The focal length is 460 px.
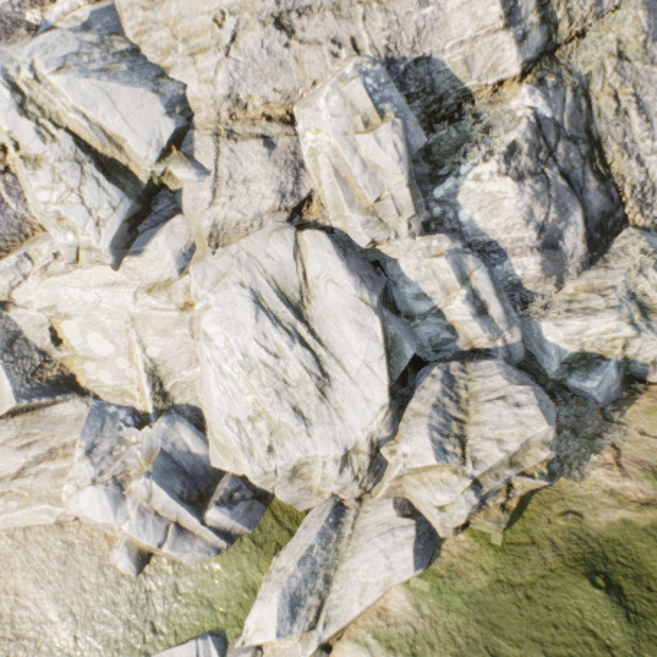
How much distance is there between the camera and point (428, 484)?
9771 millimetres

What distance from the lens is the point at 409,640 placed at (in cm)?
957

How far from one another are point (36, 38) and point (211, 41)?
4827mm

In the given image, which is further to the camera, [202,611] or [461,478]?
[202,611]

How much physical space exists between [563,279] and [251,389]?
817 cm

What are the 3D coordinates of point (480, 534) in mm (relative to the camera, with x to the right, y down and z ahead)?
(3282, 4558, 10482)

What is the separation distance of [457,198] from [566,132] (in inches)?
126

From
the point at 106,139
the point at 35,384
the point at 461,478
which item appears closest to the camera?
the point at 461,478

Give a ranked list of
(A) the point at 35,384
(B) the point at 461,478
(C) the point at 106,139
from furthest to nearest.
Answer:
(A) the point at 35,384 → (C) the point at 106,139 → (B) the point at 461,478

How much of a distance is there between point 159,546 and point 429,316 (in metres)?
8.99

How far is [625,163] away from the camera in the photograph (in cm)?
1274

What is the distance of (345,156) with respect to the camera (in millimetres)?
10337

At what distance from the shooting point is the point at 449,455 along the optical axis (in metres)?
9.59

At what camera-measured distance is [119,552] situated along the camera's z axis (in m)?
11.6

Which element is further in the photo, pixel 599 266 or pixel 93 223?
pixel 599 266

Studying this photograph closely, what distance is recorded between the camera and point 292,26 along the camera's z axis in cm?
1115

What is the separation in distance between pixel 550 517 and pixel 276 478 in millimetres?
6059

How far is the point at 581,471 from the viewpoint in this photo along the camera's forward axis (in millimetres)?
10709

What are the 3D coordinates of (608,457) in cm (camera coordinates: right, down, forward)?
(615, 287, 1086)

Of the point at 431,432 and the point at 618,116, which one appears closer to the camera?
the point at 431,432

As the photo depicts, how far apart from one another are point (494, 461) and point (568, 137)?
8156 mm

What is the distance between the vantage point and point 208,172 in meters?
11.3

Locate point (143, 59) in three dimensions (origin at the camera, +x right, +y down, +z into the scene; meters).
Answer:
(-4.79, -6.90, 11.55)
